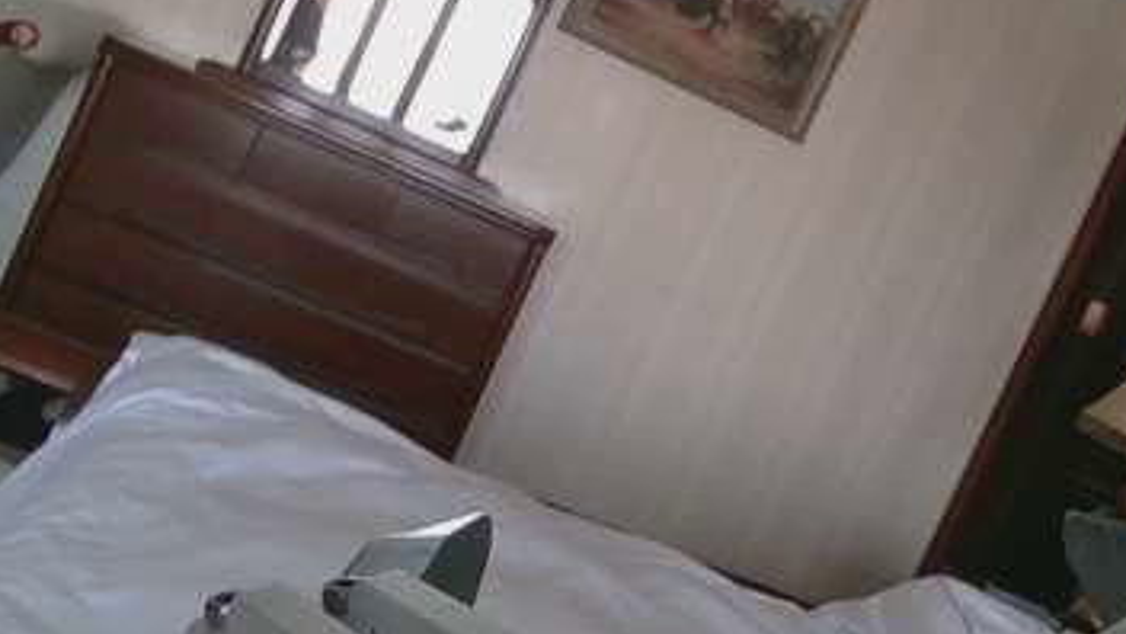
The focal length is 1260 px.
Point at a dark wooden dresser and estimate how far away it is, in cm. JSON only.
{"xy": [276, 238], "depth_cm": 295.2}
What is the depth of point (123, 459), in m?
1.227
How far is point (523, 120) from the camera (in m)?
3.458
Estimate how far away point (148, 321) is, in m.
2.924
